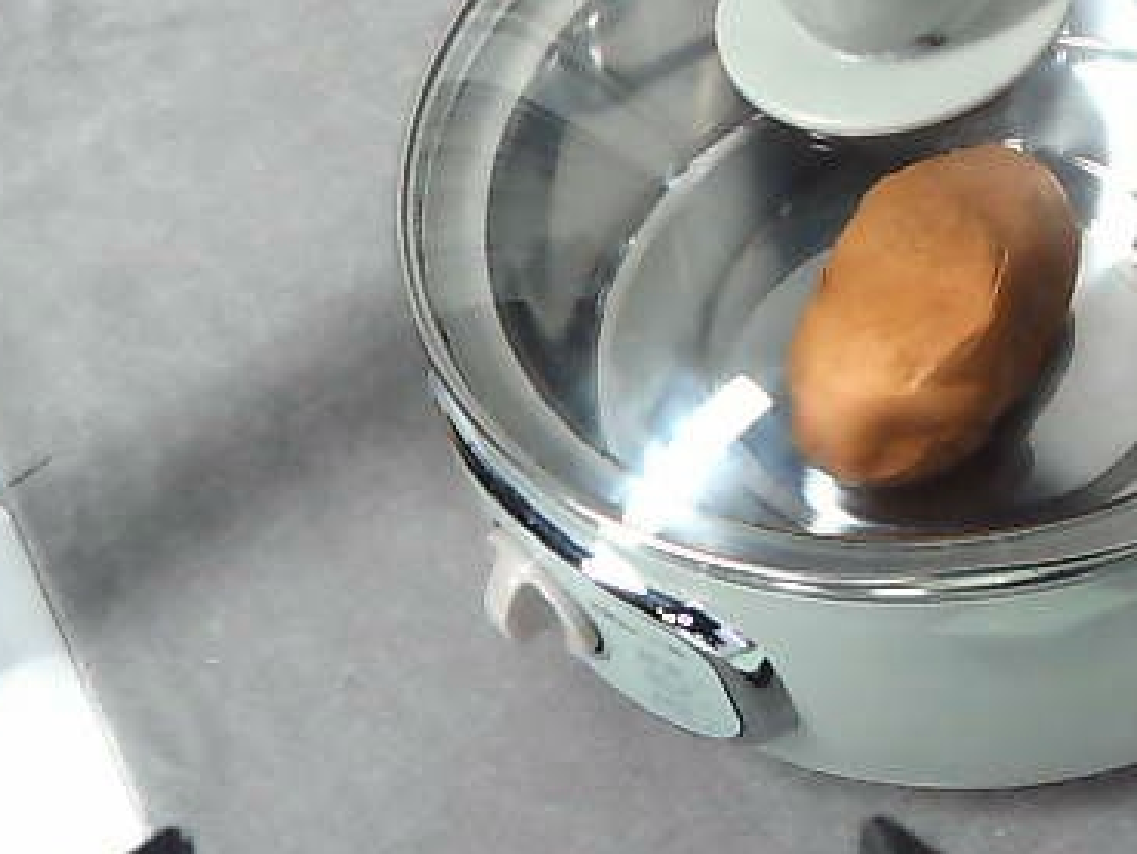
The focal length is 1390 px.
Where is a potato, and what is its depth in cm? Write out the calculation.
Location: (932, 325)
Edges: (852, 482), (1018, 151)
Size in the image = sqrt((1018 - 852)**2 + (482 - 151)**2) = 370 px
Actual size ~ 8.9 cm
Distance from the camera = focal length * actual size / size in the image = 1390 * 8.9 / 370 = 33.4 cm
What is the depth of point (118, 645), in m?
0.478
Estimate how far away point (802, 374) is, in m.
0.338
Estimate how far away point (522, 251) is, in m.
0.368
